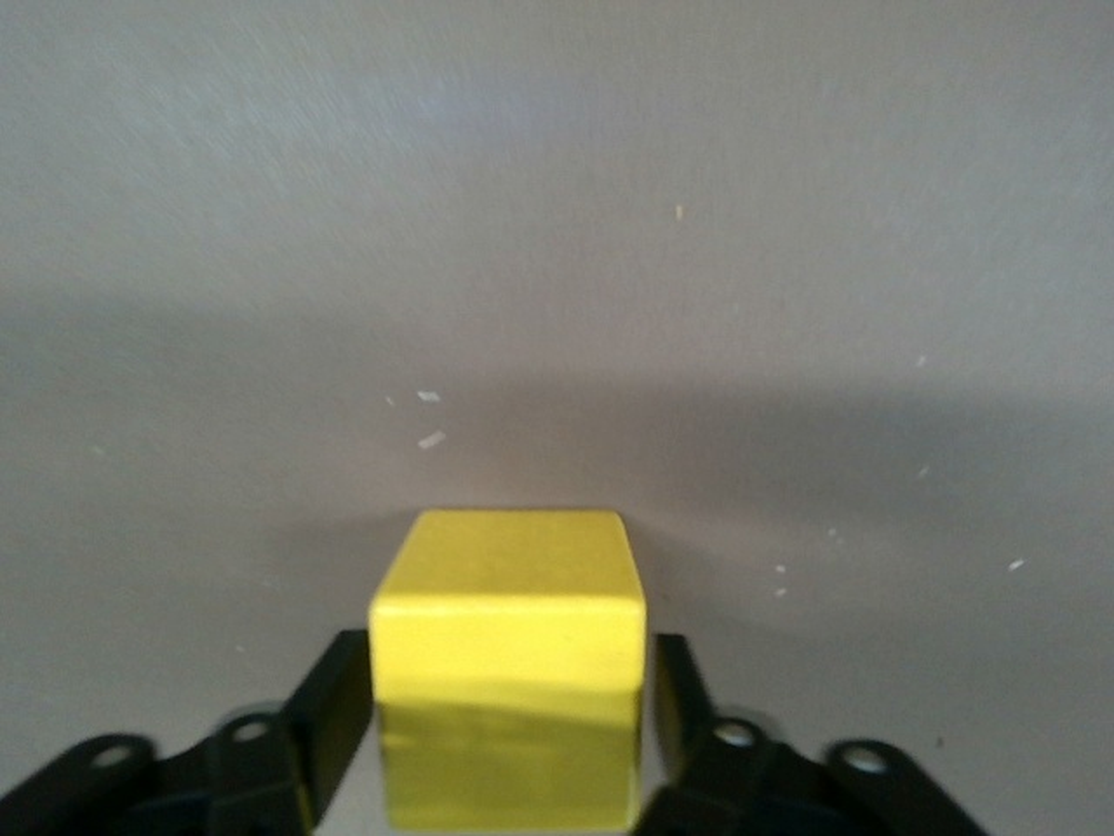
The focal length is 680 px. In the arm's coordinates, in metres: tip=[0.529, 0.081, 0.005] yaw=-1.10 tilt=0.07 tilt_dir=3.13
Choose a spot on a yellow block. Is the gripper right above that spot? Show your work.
Yellow block: at (507, 681)
Spot straight below the gripper: (517, 666)
Offset right in the image: about 0.002 m
Offset up in the image: about 0.020 m (measured parallel to the ground, though from here the point appears below the landing spot)
Image right, in the arm's axes = (cos(yaw), sin(yaw)) = (cos(-1.10), sin(-1.10)) = (0.454, -0.891)
Image up, in the arm's axes = (-sin(yaw), cos(yaw)) = (0.891, 0.454)
Move = offset right * image right + offset up * image up = 0.002 * (0.454, -0.891) + 0.020 * (0.891, 0.454) = (0.019, 0.007) m
New position = tip + move = (0.529, 0.081) + (0.019, 0.007) = (0.548, 0.088) m
Length of the move = sqrt(0.019^2 + 0.007^2) = 0.02025 m
Lined up (within 0.02 m)? 0.02025 >= 0.02, so no
